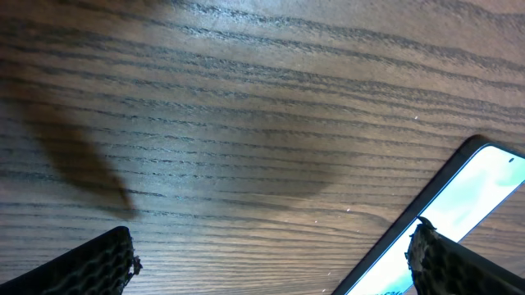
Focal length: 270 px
L/R of the phone w.r.t. gripper: Right
approach-axis distance from fingertips to the phone: 0.062 m
